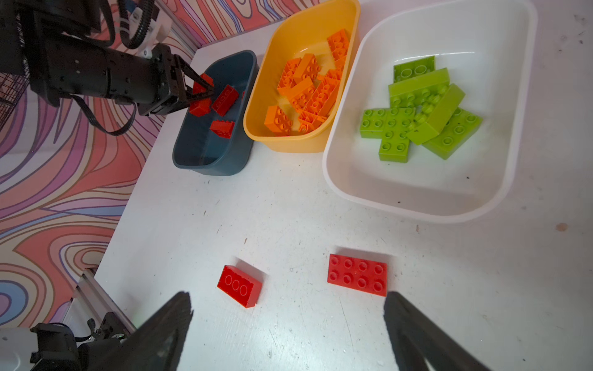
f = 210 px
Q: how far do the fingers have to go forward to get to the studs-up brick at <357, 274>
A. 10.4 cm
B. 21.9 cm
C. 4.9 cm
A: A. 10.4 cm
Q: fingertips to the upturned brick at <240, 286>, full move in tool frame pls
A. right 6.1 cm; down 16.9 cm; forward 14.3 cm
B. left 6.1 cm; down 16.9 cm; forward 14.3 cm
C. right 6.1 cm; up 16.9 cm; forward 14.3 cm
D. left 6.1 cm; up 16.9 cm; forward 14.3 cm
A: B. left 6.1 cm; down 16.9 cm; forward 14.3 cm
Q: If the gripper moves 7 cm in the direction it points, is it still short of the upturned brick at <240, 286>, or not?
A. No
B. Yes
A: B. Yes
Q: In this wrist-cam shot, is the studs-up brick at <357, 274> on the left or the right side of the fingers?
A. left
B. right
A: B. right
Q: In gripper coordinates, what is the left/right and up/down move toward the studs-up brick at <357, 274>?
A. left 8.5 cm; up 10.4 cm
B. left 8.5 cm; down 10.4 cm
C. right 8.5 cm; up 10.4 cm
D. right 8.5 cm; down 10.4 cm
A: D. right 8.5 cm; down 10.4 cm
